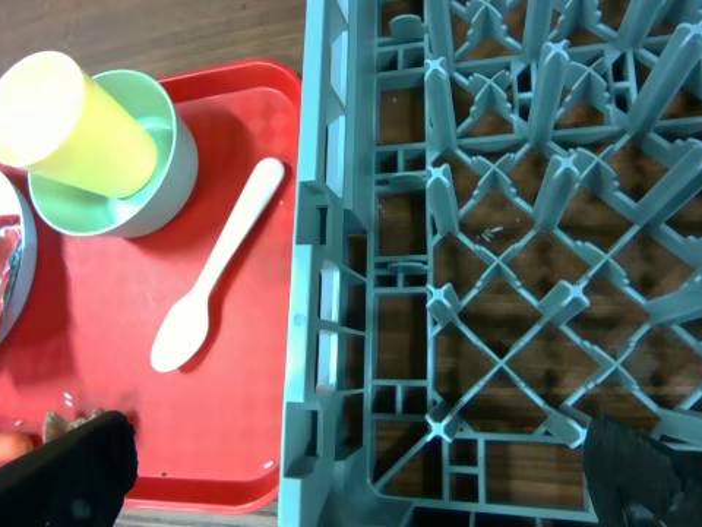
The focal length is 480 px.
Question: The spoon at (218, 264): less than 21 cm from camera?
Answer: no

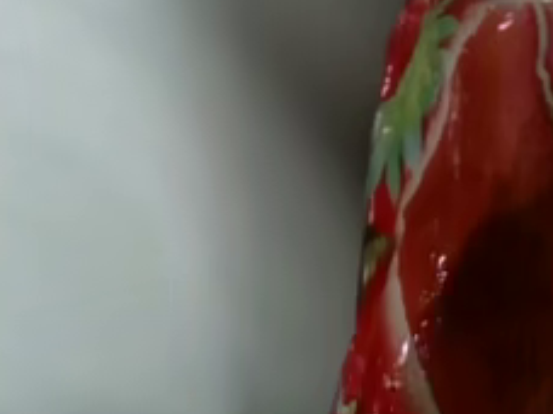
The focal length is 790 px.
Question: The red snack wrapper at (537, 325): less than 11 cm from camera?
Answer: yes

